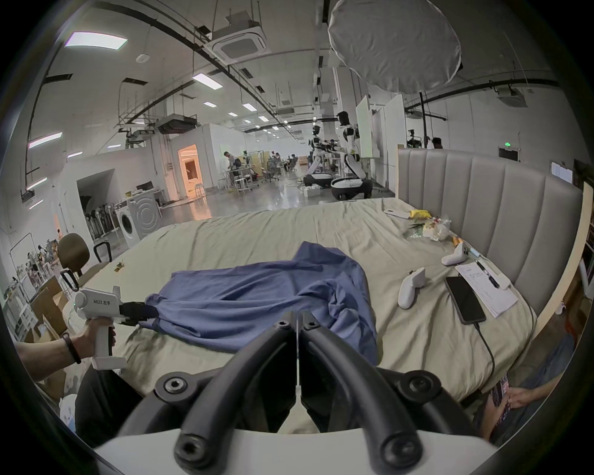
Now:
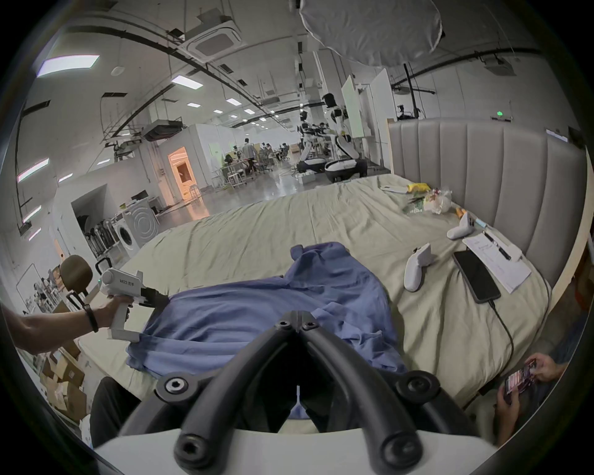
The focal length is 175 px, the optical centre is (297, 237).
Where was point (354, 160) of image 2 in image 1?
[360, 179]
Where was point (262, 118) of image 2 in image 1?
[274, 126]
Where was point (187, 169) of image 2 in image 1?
[195, 166]
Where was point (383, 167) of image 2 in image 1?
[388, 189]
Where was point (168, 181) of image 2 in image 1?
[174, 176]
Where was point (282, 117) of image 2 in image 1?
[294, 128]
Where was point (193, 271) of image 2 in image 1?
[198, 268]
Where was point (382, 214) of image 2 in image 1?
[383, 236]
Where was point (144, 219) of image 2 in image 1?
[148, 210]
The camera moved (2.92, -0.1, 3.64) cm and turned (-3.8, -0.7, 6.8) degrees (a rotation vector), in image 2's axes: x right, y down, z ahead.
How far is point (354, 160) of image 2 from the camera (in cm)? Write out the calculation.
In image 1: (360, 179)
Lens distortion: too large to triangulate
Depth by eye ≈ 267.4 cm
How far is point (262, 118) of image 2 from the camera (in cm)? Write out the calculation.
In image 1: (274, 126)
Lens distortion: too large to triangulate
Depth by eye ≈ 616.3 cm
